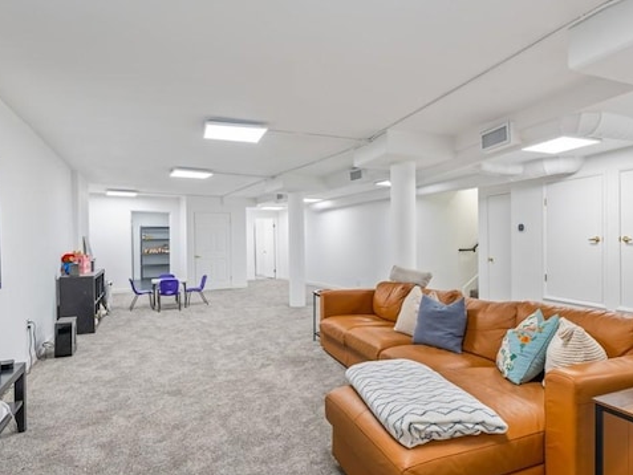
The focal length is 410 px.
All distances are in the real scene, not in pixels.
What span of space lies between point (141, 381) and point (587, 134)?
14.7ft

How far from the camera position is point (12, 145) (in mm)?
3904

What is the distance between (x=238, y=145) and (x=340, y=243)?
214 inches

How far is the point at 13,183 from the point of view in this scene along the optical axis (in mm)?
3889

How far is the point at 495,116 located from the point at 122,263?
30.6ft

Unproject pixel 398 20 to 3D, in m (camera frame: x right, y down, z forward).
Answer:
(0.46, -1.19, 2.20)

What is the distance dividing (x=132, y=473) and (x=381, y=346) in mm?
1817

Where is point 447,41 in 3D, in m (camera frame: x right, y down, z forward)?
(0.80, -1.19, 2.41)

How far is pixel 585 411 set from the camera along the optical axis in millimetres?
1597

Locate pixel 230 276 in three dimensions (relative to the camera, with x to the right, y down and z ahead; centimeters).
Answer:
(-224, 104, 1095)

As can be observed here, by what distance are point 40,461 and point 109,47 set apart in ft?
8.19

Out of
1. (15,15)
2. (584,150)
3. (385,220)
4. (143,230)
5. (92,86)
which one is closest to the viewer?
(15,15)

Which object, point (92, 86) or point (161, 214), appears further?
point (161, 214)

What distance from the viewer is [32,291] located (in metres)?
4.51

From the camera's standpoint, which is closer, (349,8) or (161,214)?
(349,8)

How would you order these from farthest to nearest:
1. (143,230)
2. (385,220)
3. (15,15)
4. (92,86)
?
(143,230), (385,220), (92,86), (15,15)

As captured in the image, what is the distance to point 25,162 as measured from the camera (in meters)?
4.30

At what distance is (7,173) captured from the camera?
3734 mm

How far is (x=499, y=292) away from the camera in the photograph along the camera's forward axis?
6566 millimetres

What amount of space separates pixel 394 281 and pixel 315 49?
2607 mm

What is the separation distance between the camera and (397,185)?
4.97 meters

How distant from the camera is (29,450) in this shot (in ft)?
8.66
